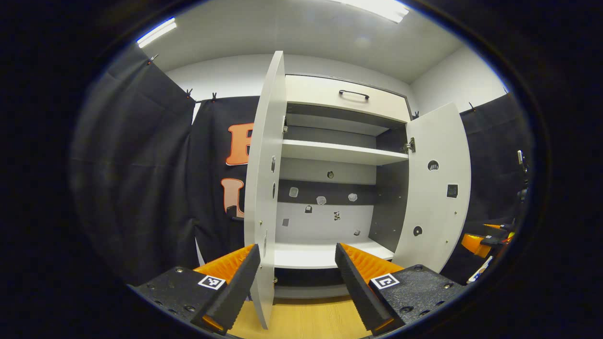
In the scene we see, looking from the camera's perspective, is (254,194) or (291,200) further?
(291,200)

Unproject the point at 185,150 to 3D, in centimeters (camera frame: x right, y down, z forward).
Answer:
(-75.2, -14.4, 78.9)

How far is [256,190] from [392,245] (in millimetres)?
640

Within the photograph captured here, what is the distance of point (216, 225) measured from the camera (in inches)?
33.84

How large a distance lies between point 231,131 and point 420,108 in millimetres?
2087

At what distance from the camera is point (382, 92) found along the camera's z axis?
488 mm

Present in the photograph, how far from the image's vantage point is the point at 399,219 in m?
0.488

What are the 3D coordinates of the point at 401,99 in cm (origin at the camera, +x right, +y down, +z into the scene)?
(43.1, -34.0, 49.3)

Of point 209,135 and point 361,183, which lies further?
point 209,135

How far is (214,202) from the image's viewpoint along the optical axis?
0.861 meters

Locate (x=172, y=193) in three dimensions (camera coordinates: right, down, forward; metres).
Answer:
(-0.755, 0.155, 0.657)

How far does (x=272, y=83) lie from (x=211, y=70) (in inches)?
62.61

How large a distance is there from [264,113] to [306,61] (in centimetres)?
179.9

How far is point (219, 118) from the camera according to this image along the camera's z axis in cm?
91.2

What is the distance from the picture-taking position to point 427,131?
1.179 ft

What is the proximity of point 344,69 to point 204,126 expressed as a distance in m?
1.634

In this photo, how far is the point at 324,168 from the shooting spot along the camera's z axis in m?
0.737

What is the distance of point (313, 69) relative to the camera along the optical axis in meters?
1.366

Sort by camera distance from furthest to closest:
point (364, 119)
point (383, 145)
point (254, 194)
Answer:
point (383, 145) > point (364, 119) > point (254, 194)

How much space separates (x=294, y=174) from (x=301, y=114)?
31.4 cm

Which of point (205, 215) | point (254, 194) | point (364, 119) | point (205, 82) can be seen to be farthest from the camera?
point (205, 82)

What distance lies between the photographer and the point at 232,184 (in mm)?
853

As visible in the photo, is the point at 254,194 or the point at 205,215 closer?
the point at 254,194
